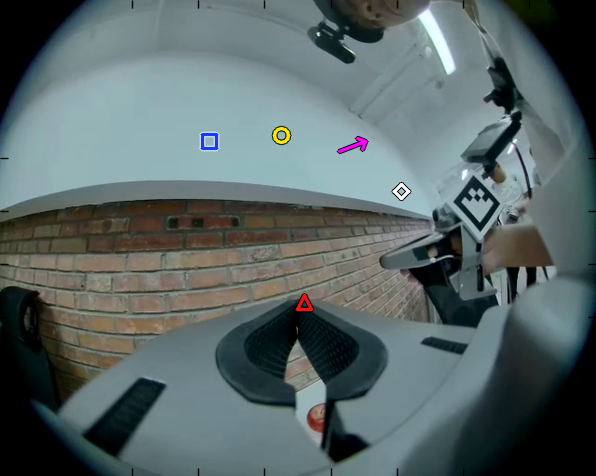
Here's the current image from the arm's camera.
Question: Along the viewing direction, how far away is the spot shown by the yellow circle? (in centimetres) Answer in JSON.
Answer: {"answer_cm": 48.0}

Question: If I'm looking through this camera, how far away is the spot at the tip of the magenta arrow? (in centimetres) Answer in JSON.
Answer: {"answer_cm": 101.0}

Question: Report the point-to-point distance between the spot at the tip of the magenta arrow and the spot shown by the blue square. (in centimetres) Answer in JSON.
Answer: {"answer_cm": 122.2}

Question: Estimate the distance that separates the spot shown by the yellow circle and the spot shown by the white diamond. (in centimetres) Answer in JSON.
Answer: {"answer_cm": 111.6}

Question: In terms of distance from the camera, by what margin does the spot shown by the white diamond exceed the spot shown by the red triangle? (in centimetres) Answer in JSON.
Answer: {"answer_cm": 92.7}

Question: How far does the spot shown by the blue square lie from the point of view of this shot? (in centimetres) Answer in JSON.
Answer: {"answer_cm": 32.5}

